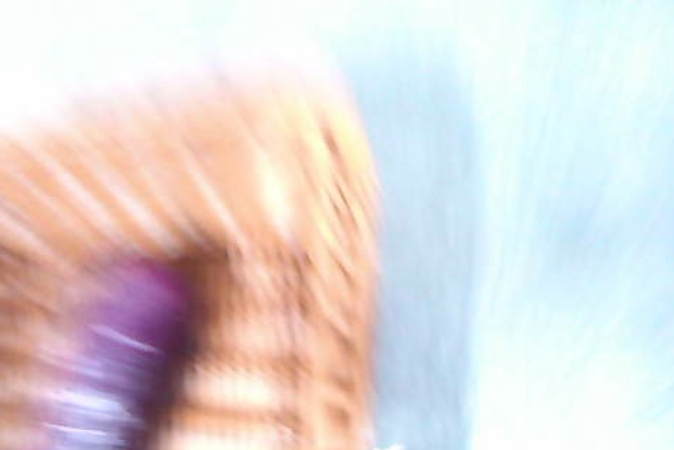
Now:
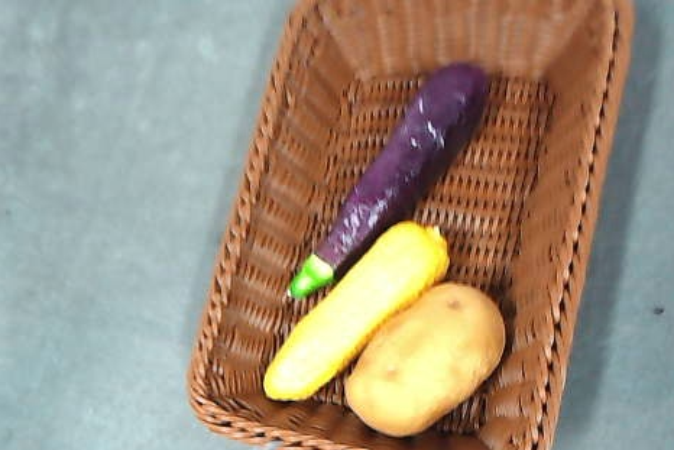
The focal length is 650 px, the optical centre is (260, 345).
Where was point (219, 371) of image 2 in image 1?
out of view
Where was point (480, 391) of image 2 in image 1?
out of view
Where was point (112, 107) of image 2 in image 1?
out of view
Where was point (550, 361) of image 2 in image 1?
out of view
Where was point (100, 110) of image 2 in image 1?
out of view
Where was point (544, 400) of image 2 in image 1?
out of view
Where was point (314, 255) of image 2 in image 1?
out of view
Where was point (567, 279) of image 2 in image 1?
out of view
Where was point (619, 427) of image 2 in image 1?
out of view
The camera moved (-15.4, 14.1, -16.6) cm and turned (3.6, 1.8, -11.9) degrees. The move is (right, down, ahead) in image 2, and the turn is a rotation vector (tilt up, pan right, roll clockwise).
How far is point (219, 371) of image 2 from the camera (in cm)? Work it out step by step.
Same point in image 1: out of view, so can't triangulate
Depth ≈ 37.9 cm
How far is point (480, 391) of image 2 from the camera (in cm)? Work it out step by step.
Same point in image 1: out of view, so can't triangulate
Depth ≈ 37.6 cm
